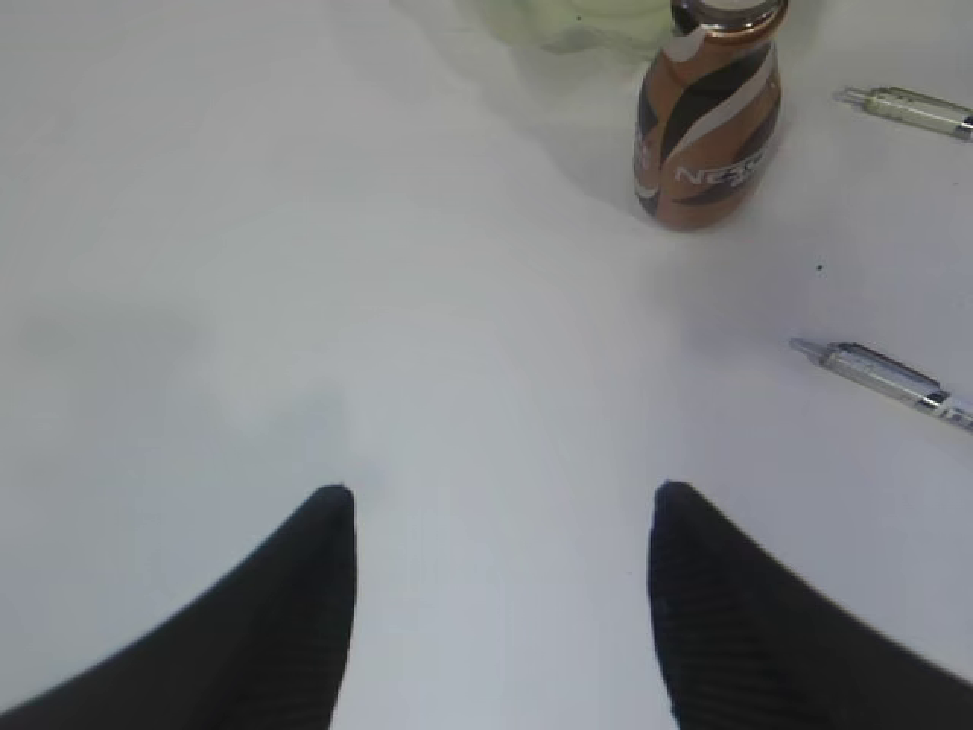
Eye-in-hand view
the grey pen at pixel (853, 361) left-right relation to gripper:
Right
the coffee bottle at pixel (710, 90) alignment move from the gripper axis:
Right: 7.6 centimeters; up: 6.0 centimeters
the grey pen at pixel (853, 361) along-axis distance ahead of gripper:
21.0 centimeters
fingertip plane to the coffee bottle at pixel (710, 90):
18.3 centimeters
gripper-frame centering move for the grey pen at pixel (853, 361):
Right: 15.9 centimeters; down: 5.6 centimeters
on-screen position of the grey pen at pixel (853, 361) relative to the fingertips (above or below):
Above
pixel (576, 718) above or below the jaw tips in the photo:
Below
